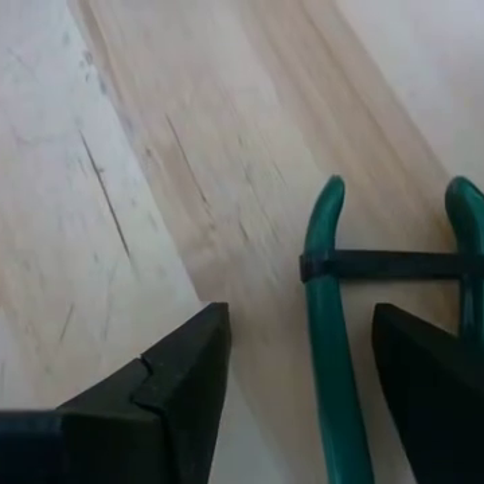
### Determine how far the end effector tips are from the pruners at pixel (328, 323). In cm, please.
Measured at the fingertips, my distance to the pruners at pixel (328, 323) is 1.6 cm.

